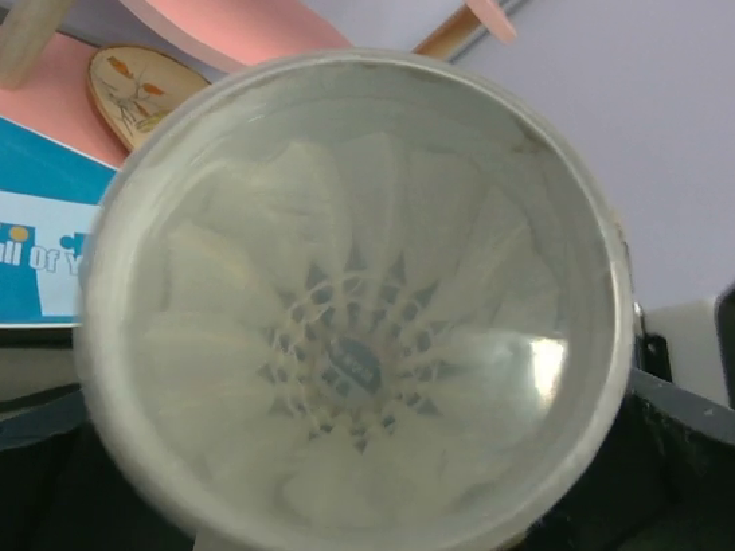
**How far back from the point at (272, 144) is the point at (69, 351) along the optical axis in meters?**
0.309 m

**what's the real distance the point at (663, 179) to the point at (414, 211)
Measure in meters.**
0.764 m

**Depth-wise, how much farther is the point at (663, 179) than the point at (110, 38) in meters?**
0.119 m

**How far away from the viewer does the point at (358, 112) sit in meters?**
0.085 m

**Measure the straight-line distance from the point at (358, 112) to the point at (69, 351). Measure in meters.**
0.389 m

**The point at (272, 144) is how far from the point at (110, 38) in meters?**
0.641 m

**Need depth of the point at (414, 211) from the camera. Measure in meters.**
0.088 m

